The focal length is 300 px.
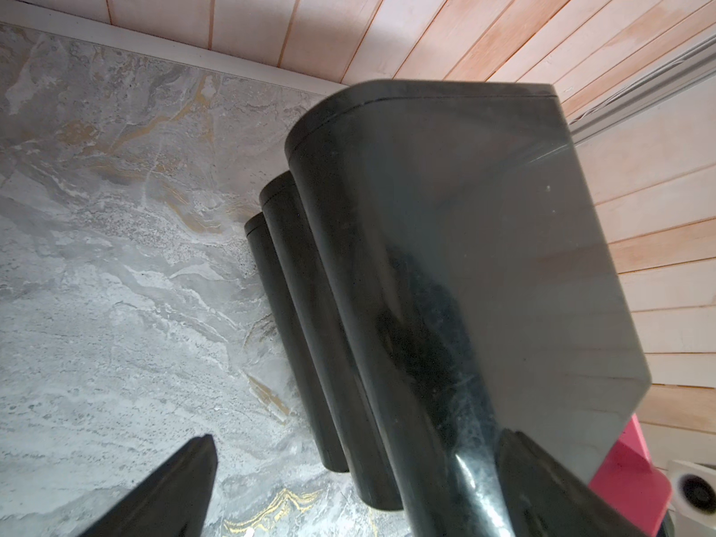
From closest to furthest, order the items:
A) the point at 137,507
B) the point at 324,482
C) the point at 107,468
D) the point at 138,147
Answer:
the point at 137,507, the point at 107,468, the point at 138,147, the point at 324,482

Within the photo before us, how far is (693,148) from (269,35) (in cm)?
62.8

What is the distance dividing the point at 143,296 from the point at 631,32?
0.624m

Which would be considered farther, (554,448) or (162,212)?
(162,212)

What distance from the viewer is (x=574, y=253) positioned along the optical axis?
0.580 ft

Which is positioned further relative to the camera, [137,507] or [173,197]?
[173,197]

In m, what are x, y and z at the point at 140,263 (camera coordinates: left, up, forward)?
(0.163, 0.004, 0.224)

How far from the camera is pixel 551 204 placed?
6.81 inches

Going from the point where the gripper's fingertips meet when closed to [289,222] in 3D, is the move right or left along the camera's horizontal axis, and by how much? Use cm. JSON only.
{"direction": "left", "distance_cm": 3.9}

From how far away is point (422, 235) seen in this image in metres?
0.119

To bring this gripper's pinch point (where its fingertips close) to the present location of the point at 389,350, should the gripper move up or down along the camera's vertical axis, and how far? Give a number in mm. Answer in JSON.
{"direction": "up", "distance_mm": 21}

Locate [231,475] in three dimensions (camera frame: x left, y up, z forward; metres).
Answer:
(0.097, -0.148, 0.228)

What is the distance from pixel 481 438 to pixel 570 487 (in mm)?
55

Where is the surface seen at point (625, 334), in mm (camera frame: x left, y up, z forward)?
(-170, -39, 190)

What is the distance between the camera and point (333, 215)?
125 mm

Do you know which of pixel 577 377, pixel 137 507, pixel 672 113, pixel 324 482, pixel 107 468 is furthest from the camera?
pixel 672 113

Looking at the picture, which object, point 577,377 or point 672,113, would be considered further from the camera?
point 672,113

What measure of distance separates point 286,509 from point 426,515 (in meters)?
0.171

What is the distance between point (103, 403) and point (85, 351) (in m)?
0.035

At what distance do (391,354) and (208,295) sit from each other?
0.596 feet

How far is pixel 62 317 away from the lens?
0.198m

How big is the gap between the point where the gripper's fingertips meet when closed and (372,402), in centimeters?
4.0

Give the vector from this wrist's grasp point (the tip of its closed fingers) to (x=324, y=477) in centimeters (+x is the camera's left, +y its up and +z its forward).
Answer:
(2.9, -12.0, 16.6)

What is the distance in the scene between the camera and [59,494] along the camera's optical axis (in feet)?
0.598

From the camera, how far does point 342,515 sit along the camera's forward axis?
26.2cm

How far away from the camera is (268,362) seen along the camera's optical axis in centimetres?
25.5

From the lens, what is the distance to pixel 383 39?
328 mm
